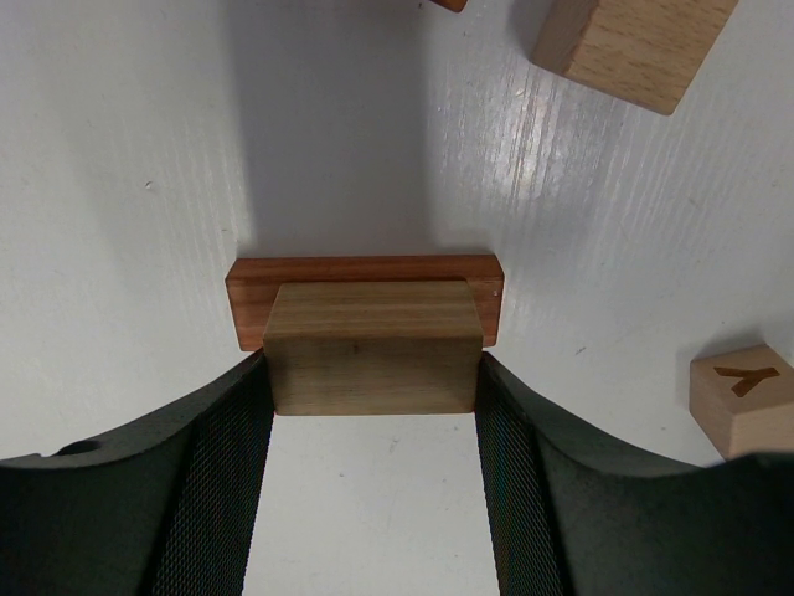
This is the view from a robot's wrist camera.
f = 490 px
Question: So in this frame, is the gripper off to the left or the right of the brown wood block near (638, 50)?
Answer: Left.

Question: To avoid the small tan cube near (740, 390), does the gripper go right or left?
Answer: Left.

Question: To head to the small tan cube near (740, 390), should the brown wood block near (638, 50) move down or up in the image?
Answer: Down.

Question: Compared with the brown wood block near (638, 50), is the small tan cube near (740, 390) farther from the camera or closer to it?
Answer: Farther.

